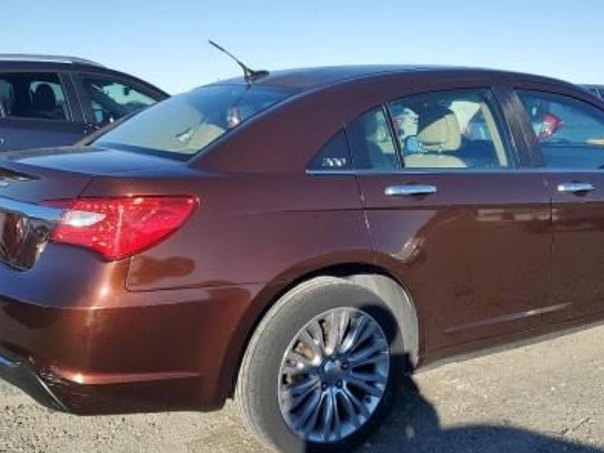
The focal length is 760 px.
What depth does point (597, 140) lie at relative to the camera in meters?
4.10

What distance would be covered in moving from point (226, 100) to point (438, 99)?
3.30ft

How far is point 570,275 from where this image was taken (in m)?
3.78

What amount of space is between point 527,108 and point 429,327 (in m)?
1.30

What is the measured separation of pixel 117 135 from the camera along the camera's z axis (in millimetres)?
3745

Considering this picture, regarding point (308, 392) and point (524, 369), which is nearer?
point (308, 392)

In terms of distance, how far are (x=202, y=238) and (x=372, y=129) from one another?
0.98 meters

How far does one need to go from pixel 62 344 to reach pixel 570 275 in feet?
8.09

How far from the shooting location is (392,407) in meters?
3.36

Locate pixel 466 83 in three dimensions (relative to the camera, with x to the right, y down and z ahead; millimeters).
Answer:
(811, -705, 3694)

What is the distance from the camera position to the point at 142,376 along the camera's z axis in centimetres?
277

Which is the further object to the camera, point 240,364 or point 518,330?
point 518,330

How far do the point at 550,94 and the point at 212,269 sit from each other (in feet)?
7.30

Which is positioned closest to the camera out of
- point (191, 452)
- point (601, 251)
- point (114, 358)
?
point (114, 358)

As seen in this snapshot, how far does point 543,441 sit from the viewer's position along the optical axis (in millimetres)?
3233

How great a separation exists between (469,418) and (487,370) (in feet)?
2.06

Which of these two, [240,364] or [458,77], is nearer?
[240,364]

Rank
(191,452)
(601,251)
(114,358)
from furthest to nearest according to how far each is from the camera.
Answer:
(601,251) → (191,452) → (114,358)

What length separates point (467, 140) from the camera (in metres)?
3.63

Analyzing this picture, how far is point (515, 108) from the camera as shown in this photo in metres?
3.77

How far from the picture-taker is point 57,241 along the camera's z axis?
2.77 m

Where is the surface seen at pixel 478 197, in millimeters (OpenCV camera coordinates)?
(810, -134, 3418)

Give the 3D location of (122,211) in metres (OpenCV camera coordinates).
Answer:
(-0.63, -0.05, 2.71)
